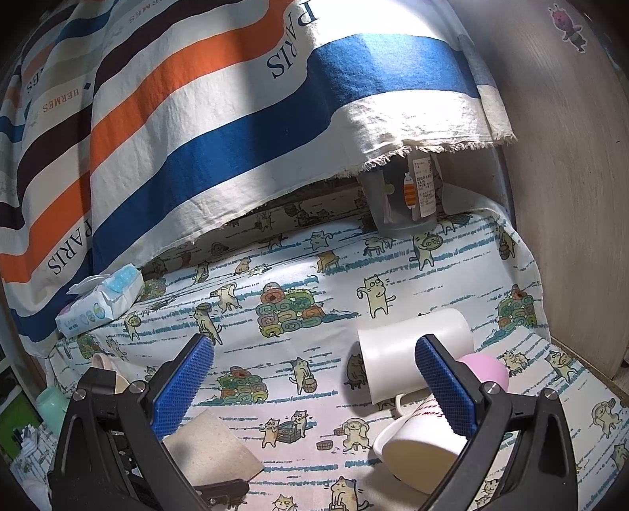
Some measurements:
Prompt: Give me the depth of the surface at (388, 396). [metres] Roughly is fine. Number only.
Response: 0.20

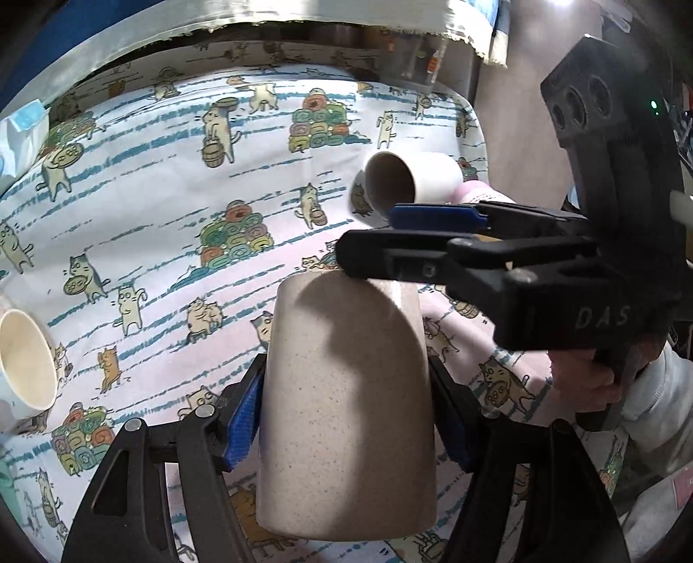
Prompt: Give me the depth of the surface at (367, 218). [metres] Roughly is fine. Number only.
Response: 0.30

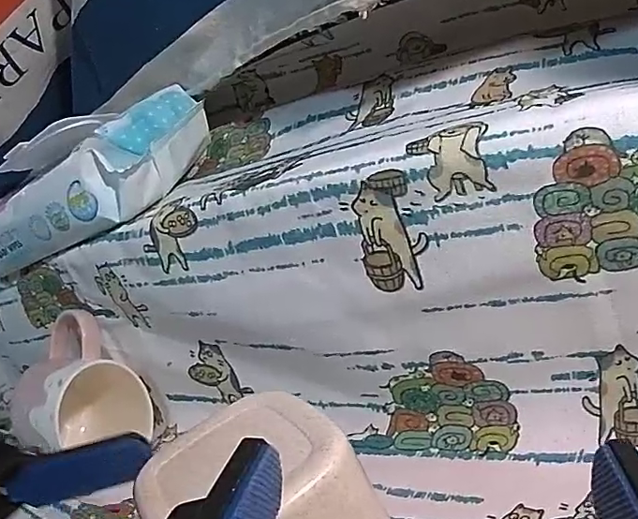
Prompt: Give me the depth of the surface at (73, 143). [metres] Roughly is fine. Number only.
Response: 0.39

